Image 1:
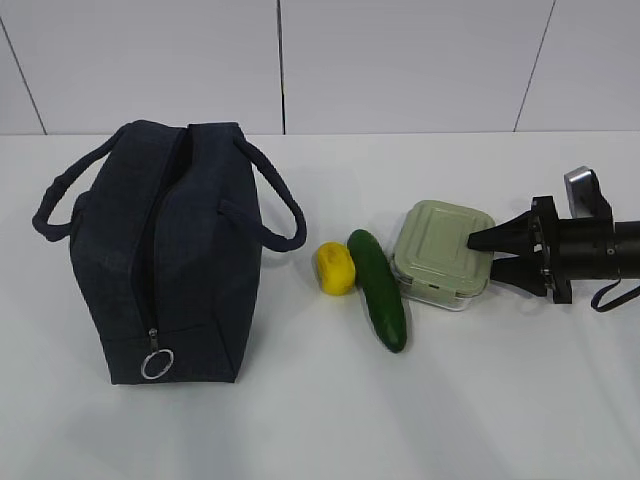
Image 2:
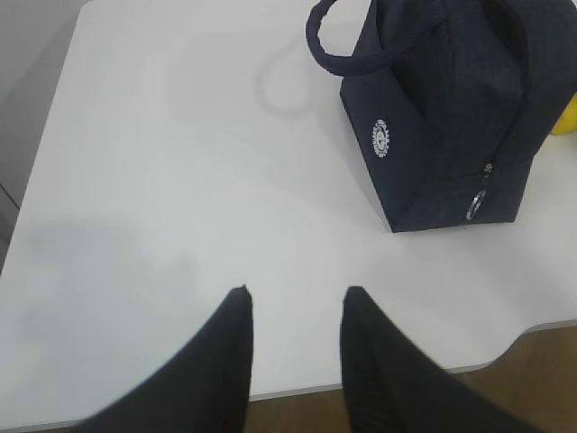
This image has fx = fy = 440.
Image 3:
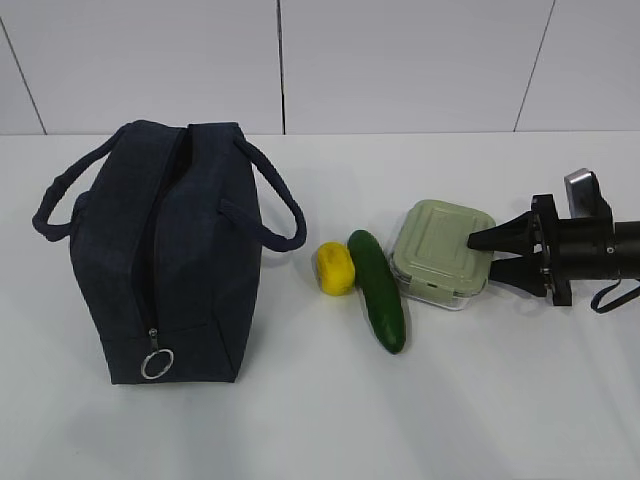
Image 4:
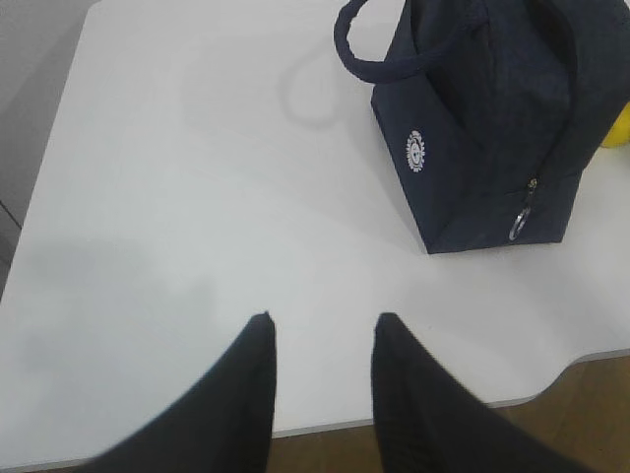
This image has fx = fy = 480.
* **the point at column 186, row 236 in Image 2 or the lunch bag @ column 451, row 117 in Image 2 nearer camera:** the lunch bag @ column 451, row 117 in Image 2
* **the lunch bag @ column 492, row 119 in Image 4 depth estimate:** 32.4 centimetres
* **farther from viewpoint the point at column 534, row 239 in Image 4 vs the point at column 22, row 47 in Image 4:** the point at column 22, row 47 in Image 4
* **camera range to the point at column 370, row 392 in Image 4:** 35.4 centimetres
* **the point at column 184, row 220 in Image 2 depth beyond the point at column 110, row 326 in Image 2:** 6.4 centimetres
